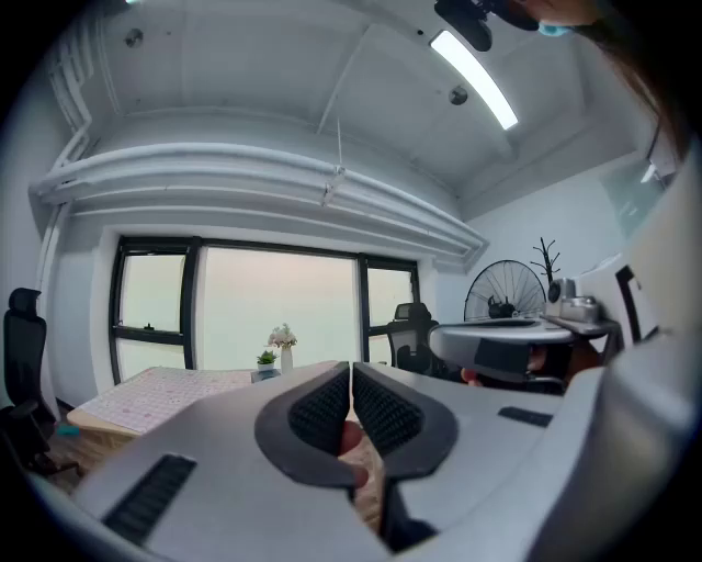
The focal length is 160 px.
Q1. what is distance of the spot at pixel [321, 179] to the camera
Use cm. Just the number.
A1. 100.7

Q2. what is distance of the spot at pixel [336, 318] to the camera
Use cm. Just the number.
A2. 171.6

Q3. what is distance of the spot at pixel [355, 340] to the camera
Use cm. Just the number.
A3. 176.0

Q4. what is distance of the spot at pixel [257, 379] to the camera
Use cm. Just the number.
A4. 69.9

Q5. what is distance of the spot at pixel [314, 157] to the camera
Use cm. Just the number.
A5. 145.2

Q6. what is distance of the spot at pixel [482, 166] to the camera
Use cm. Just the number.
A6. 204.2

